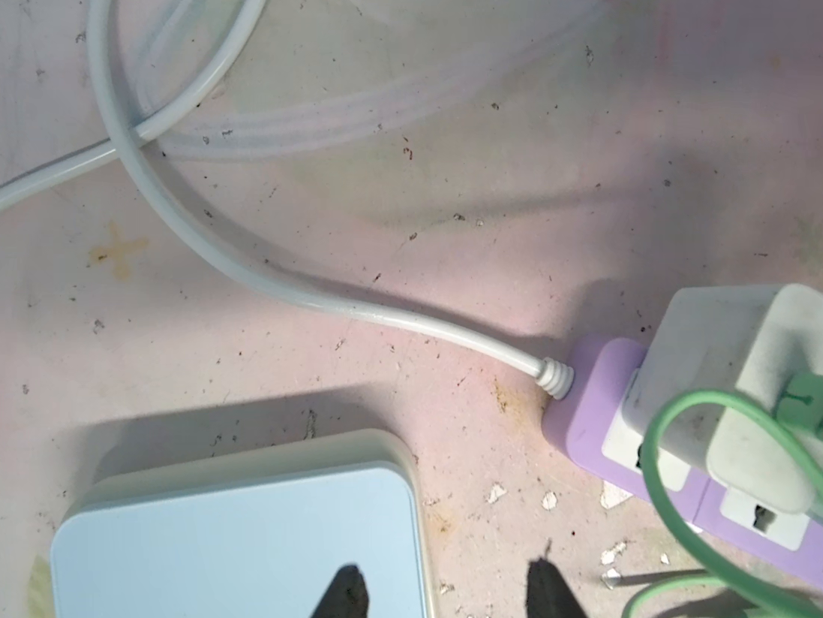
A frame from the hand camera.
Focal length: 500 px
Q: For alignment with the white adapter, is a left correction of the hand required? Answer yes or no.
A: No.
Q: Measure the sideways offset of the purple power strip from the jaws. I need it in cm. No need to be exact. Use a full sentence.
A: The arm's lateral step to align the jaws with the purple power strip is 5 cm right.
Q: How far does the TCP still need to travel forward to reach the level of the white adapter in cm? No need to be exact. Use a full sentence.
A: Ignoring sideways offset, the white adapter is ahead of the fingertips along the gripper's axis by 6 cm.
